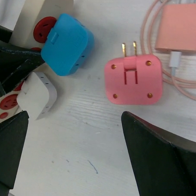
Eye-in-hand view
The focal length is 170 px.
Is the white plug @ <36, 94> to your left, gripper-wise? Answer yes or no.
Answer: Yes.
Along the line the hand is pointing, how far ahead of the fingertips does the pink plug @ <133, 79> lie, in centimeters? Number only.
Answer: 5.7
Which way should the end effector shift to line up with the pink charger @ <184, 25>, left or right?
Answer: right
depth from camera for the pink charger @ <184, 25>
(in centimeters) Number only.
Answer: 15.8
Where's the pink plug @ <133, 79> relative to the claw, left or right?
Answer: right
